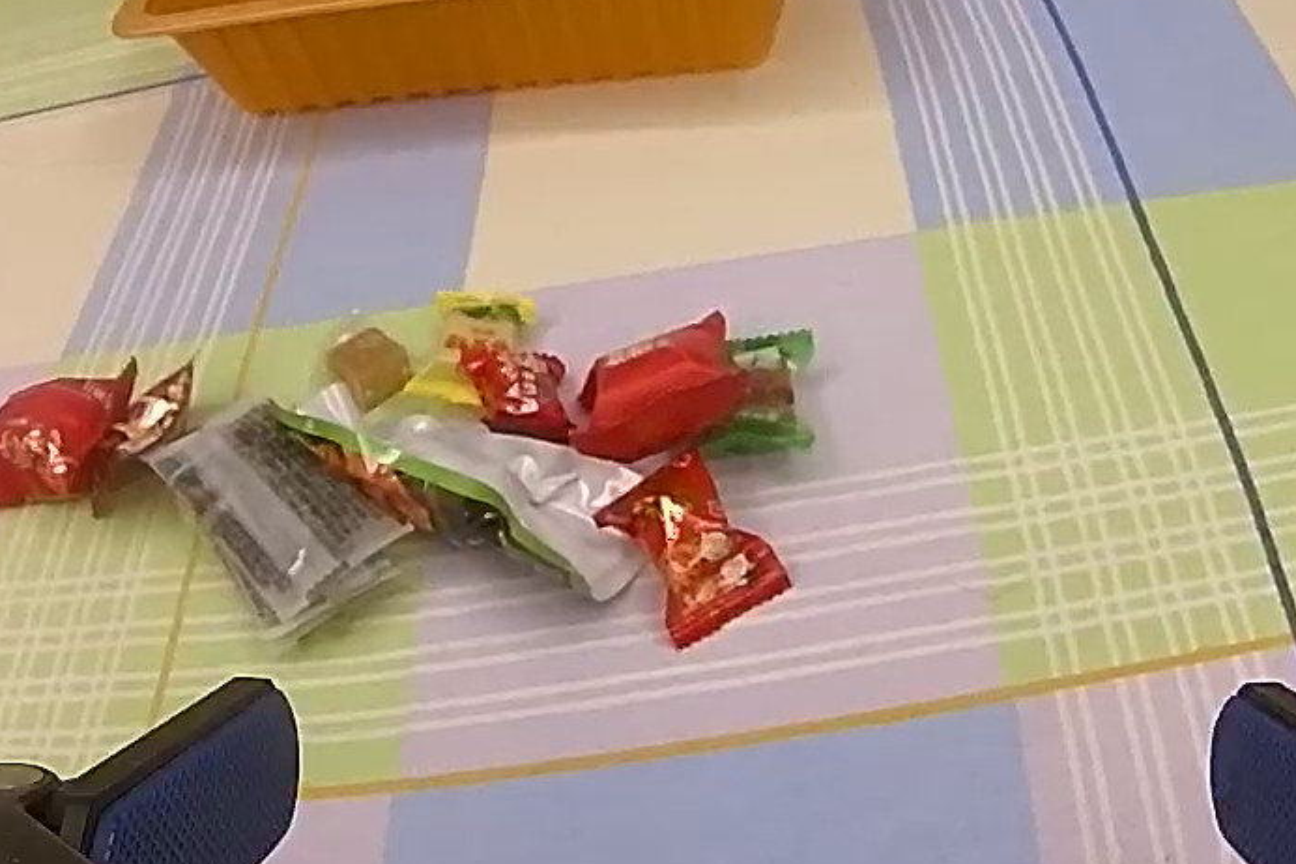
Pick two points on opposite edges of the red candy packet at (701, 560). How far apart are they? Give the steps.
Real span ~ 4.2 cm
Endpoints: (652, 476), (734, 616)
Apparent span = sqrt((734 - 652)**2 + (616 - 476)**2) = 162 px
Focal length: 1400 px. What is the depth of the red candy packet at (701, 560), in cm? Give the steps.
Distance = focal length * real span / apparent span = 1400 * 4.2 / 162 = 36.3 cm
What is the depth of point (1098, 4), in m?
0.54
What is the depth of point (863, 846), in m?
0.30
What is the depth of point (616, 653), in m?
0.34
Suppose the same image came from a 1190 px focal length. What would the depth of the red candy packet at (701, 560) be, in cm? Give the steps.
Distance = focal length * real span / apparent span = 1190 * 4.2 / 162 = 30.9 cm
